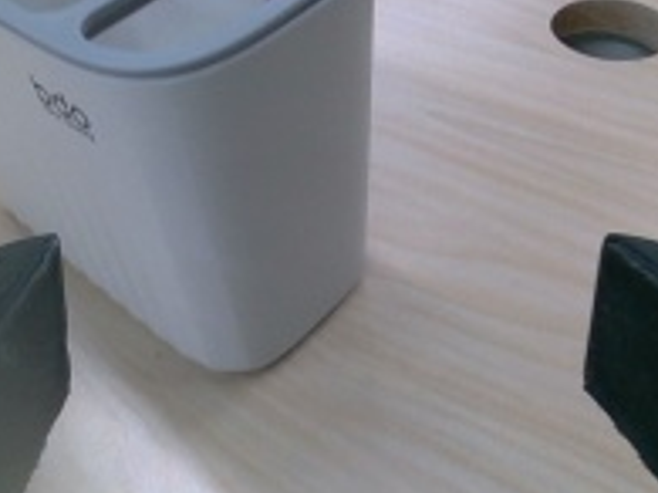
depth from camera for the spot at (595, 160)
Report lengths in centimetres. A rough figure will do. 27 centimetres
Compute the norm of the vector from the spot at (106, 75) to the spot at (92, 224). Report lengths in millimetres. 74 millimetres
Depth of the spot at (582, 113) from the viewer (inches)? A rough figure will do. 12 inches
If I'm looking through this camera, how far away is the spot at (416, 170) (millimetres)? 276 millimetres
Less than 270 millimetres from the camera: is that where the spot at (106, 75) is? Yes
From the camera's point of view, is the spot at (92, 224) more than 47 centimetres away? No
